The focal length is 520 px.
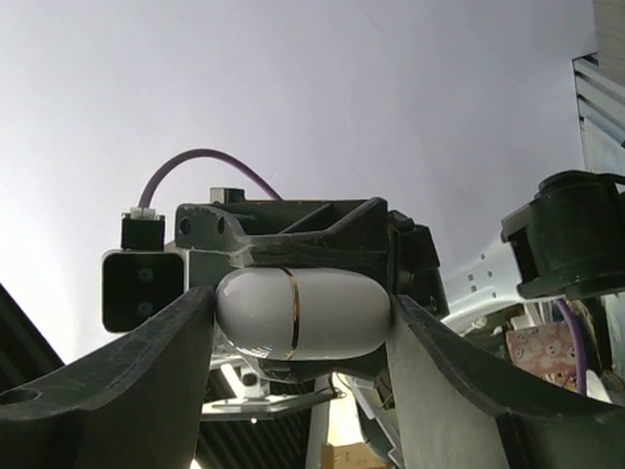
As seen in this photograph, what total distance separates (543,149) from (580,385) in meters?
0.371

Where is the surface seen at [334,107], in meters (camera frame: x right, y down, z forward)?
(0.029, -0.162, 0.662)

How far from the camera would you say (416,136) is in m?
0.675

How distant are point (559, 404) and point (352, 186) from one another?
0.654 meters

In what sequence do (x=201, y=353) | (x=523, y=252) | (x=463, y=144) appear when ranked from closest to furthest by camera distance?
(x=201, y=353)
(x=523, y=252)
(x=463, y=144)

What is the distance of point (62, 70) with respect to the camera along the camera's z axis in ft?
2.147

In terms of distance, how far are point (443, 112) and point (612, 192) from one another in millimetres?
323

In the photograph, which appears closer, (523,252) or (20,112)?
(523,252)

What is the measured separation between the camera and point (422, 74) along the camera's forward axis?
63.6cm

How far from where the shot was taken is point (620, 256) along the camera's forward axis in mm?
343

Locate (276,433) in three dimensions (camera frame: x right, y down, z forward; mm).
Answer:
(-284, 1585, 4077)

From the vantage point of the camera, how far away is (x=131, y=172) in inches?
28.36

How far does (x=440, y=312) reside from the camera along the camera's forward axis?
355mm

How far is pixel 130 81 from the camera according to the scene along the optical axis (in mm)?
658

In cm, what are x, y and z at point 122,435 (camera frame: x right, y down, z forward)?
(-2.8, 3.0, 7.5)

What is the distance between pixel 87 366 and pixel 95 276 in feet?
2.603

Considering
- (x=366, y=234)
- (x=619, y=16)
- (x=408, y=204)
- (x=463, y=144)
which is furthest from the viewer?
(x=408, y=204)

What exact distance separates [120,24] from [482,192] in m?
0.512

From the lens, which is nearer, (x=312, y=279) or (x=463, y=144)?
(x=312, y=279)

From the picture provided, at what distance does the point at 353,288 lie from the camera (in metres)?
0.131

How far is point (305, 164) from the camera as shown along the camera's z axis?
704mm

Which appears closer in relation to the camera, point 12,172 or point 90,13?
point 90,13

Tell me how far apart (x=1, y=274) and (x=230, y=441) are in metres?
2.970
